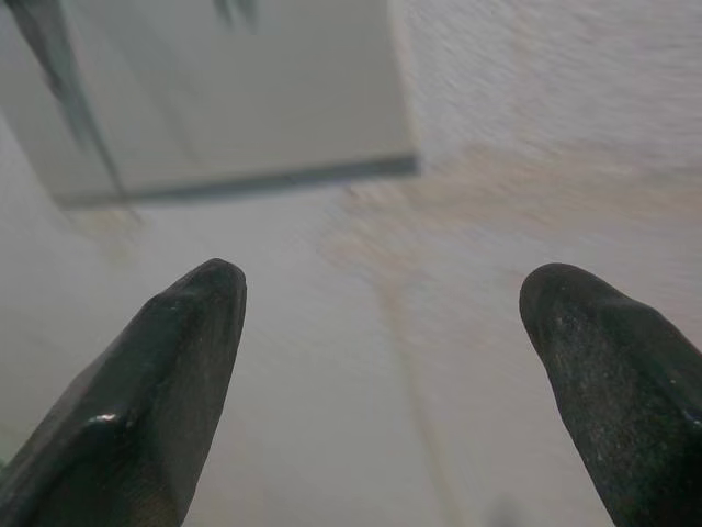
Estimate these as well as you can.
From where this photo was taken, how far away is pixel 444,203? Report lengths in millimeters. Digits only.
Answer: 183
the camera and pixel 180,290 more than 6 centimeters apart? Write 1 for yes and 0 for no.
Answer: 1
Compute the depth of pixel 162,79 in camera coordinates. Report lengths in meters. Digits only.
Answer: 0.214
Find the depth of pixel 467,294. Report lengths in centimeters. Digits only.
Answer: 19.9
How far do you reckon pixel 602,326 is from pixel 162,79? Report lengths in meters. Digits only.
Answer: 0.218
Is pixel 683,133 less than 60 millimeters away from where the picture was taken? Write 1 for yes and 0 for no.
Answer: 0
